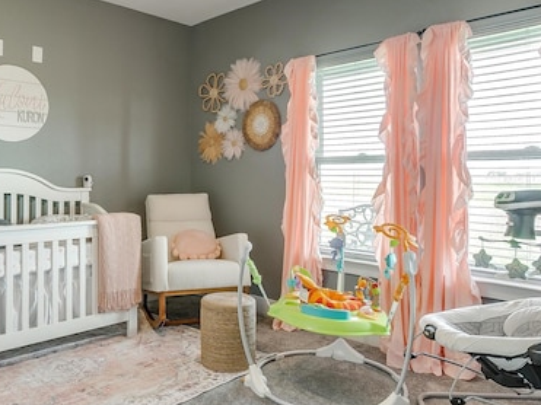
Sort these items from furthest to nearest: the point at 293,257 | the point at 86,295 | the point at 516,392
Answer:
the point at 293,257 → the point at 86,295 → the point at 516,392

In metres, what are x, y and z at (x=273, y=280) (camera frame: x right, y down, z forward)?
(0.01, 0.64, 3.80)

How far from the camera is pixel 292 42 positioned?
3.57 meters

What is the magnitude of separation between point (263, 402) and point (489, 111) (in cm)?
203

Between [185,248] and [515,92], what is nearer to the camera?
[515,92]

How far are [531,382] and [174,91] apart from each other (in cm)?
349

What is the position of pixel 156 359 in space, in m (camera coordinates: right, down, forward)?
(-0.70, 0.95, 2.72)

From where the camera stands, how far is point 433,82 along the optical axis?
2.76m

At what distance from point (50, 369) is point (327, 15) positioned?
9.89ft

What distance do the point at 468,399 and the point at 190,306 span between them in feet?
7.14

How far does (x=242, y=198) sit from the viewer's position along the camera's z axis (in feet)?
13.0

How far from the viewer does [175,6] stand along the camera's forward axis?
3.80 metres

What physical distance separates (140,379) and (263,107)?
229 centimetres

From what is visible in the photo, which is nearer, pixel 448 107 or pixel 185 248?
pixel 448 107

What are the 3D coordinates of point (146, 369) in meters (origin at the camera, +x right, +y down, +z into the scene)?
(-0.72, 0.95, 2.57)

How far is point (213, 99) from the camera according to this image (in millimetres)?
4125

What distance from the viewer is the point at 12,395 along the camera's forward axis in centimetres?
218

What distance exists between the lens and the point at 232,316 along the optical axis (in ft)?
8.58

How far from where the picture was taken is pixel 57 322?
8.76ft

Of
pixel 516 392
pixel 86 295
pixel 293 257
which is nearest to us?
pixel 516 392

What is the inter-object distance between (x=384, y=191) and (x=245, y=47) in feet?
5.95

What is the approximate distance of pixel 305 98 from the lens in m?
3.40
